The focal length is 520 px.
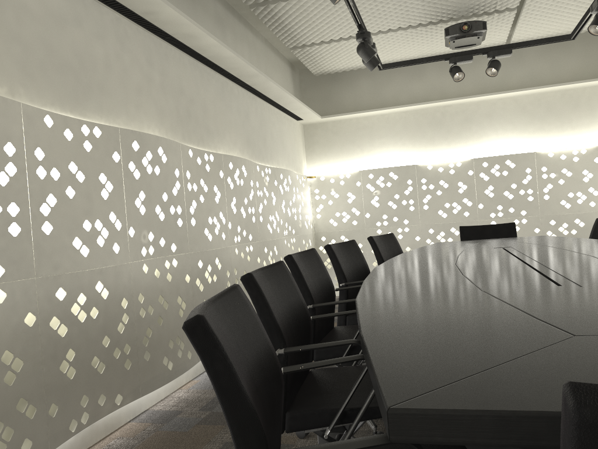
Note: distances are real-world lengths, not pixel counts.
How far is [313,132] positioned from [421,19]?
202cm

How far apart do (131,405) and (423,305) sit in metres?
1.80

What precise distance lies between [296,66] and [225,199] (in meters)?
2.88

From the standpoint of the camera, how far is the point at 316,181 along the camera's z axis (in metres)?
5.91

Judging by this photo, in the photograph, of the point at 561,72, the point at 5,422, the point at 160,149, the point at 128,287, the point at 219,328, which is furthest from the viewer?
the point at 561,72

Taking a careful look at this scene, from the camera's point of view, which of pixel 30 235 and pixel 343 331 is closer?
pixel 30 235

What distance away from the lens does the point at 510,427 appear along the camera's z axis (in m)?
0.57

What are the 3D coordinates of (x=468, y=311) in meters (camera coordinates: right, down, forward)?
(0.38, 0.19, 1.15)

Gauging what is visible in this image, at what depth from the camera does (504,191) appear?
5.36 metres

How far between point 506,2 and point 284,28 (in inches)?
70.2

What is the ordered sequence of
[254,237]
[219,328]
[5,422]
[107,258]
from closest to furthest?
[219,328]
[5,422]
[107,258]
[254,237]

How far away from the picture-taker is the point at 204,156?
11.1 feet

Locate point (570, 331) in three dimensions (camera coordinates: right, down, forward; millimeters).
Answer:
(473, 186, 904)

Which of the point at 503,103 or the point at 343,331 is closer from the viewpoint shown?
the point at 343,331

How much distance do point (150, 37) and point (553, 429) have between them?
2.93 meters

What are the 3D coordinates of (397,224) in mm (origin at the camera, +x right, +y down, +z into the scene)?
(1080, -3, 5683)

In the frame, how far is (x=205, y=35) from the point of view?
3.04 m

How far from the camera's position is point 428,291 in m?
1.49

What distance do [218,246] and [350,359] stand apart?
2.32m

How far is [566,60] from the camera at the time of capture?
5294 mm

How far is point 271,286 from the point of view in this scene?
1.62 metres

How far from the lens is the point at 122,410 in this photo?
96.2 inches

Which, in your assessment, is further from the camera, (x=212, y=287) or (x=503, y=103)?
(x=503, y=103)
